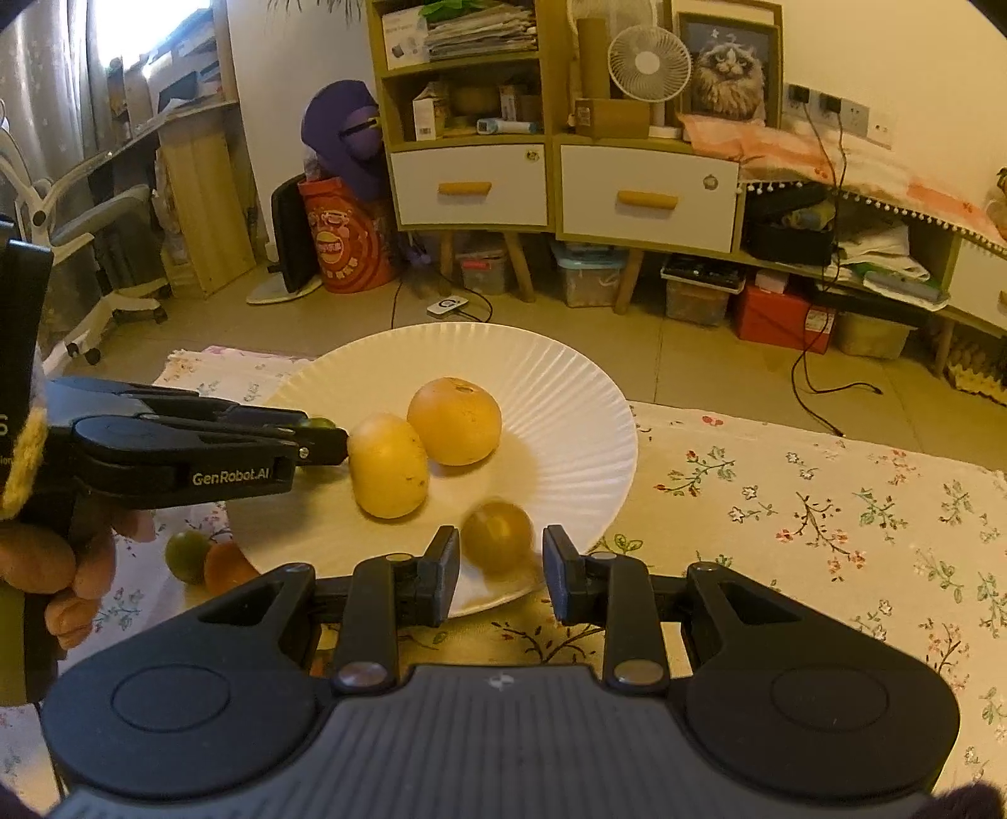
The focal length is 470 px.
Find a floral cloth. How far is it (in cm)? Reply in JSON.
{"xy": [893, 541], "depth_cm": 18.8}
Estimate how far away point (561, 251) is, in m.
1.026
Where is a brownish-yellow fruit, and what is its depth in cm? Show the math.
Position in the image: (456, 419)
Endpoints: (434, 380), (480, 459)
Span in pixels = sqrt((480 - 434)^2 + (459 - 380)^2) = 91 px
True span ≈ 5.0 cm
Distance from the camera = focal length * true span / span in pixels = 470 * 5.0 / 91 = 25.8 cm
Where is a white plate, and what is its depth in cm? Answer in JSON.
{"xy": [564, 462], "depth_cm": 23.5}
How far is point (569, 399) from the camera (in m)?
0.261
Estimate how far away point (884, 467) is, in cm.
23.0
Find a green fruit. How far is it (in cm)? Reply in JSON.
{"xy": [187, 550], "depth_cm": 20.2}
